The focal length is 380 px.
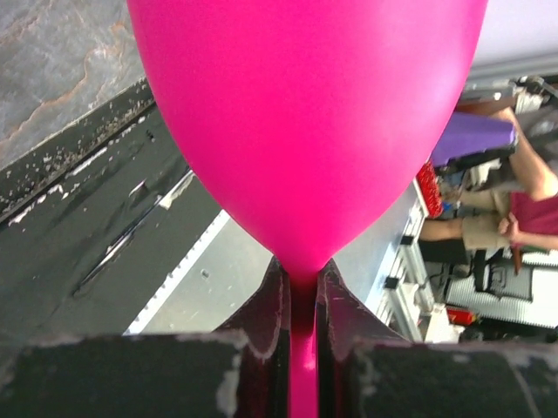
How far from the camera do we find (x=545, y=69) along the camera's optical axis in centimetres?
67.7

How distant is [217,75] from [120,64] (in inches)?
10.79

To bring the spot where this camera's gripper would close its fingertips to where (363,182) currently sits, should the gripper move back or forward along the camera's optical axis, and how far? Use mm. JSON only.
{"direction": "back", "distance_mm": 73}

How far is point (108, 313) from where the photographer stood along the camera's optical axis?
29.3 cm

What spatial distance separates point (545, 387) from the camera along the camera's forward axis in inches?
1.13

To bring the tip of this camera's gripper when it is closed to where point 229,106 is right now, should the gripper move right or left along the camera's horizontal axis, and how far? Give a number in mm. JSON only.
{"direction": "left", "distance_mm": 19}

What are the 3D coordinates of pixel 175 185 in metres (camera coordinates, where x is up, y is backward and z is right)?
(0.020, -0.339, -0.089)

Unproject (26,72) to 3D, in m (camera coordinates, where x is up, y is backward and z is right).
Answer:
(0.087, -0.252, -0.159)

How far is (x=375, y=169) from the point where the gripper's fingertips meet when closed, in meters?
0.080

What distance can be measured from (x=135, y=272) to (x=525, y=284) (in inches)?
172.78

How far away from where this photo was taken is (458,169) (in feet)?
2.979

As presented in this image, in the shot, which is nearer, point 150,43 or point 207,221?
point 150,43

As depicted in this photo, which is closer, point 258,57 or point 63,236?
point 258,57

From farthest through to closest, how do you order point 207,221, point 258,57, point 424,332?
point 424,332, point 207,221, point 258,57

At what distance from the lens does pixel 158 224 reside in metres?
0.326

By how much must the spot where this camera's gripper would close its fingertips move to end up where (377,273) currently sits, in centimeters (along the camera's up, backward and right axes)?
(-10.2, -54.2, 17.3)

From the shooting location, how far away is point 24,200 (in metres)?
0.253

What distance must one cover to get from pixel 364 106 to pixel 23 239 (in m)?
0.260

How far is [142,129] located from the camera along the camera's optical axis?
1.032 ft

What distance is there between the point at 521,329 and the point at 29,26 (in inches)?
175.57

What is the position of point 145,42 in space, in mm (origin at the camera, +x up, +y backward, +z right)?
(31, -73, -25)

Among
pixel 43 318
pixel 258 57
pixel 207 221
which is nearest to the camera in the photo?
pixel 258 57

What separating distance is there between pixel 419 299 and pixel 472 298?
3676 millimetres

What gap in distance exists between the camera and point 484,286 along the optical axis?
12.378 feet

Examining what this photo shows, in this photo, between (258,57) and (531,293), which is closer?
(258,57)

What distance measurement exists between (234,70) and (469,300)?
14.999 ft

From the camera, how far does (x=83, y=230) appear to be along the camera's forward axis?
27.9cm
